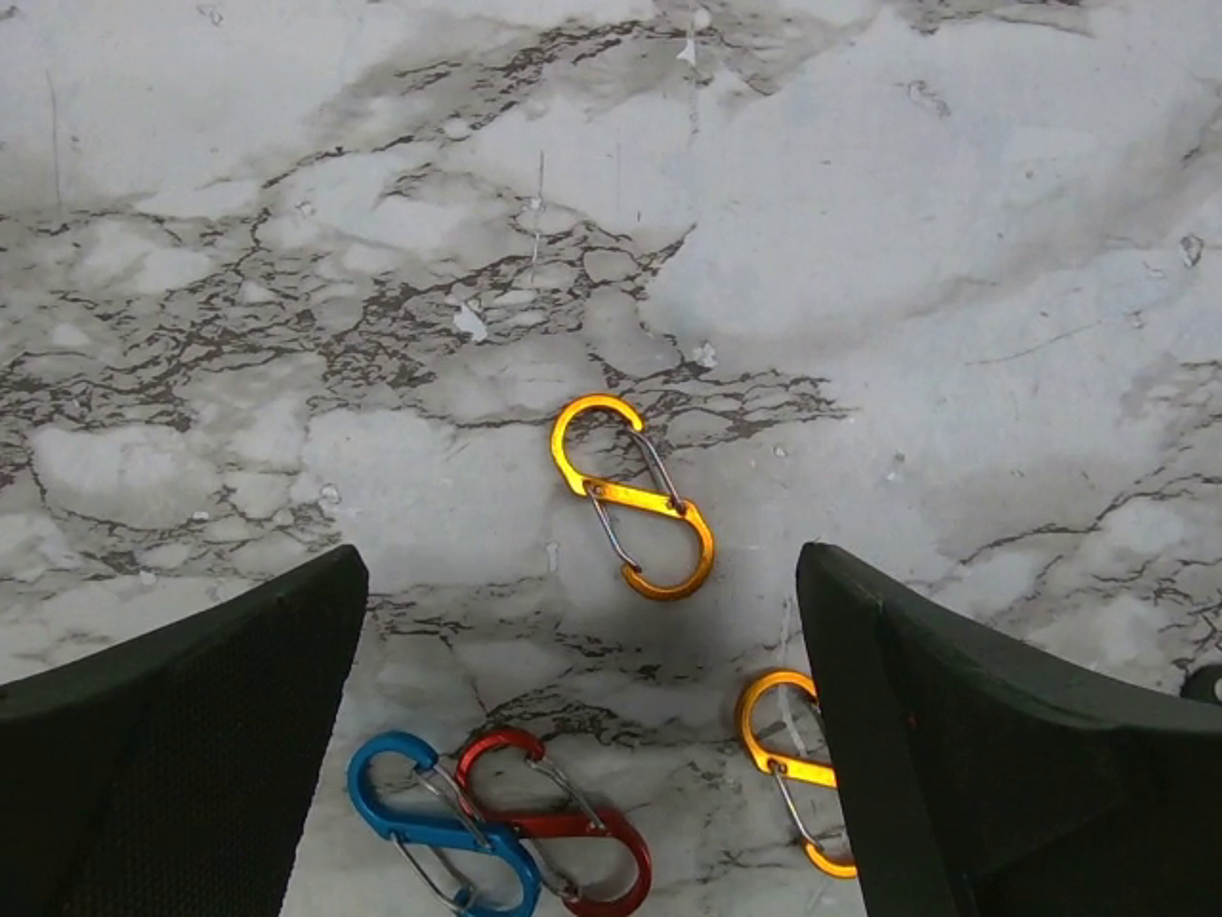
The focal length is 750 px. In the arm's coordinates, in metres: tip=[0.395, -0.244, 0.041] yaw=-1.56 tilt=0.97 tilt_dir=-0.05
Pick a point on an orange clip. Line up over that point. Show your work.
Orange clip: pixel (669, 505)
Spot straight below the gripper: (576, 558)
Gap right in the picture ≈ 0.021 m
Gap up in the picture ≈ 0.012 m
Picture right, in the arm's axes = (cos(yaw), sin(yaw)) = (cos(-1.56), sin(-1.56)) = (0.011, -1.000)
Picture up, in the arm's axes = (-sin(yaw), cos(yaw)) = (1.000, 0.011)
Move = gap right × picture right + gap up × picture up = 0.021 × (0.011, -1.000) + 0.012 × (1.000, 0.011) = (0.012, -0.021) m
New position = tip + move = (0.395, -0.244) + (0.012, -0.021) = (0.407, -0.265) m
Length of the move = √(0.012² + (-0.021)²) = 0.024 m
Lined up already (within 0.02 m)? 0.024 ≥ 0.02, so no
